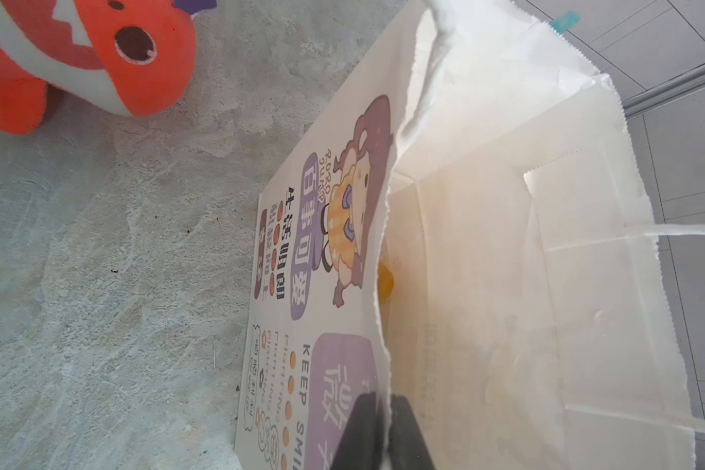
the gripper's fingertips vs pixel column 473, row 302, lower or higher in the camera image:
lower
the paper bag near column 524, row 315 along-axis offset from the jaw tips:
97 millimeters
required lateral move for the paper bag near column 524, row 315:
right
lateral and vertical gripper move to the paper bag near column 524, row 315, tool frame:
right by 89 millimeters and down by 61 millimeters
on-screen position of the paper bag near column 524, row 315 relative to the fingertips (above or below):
above
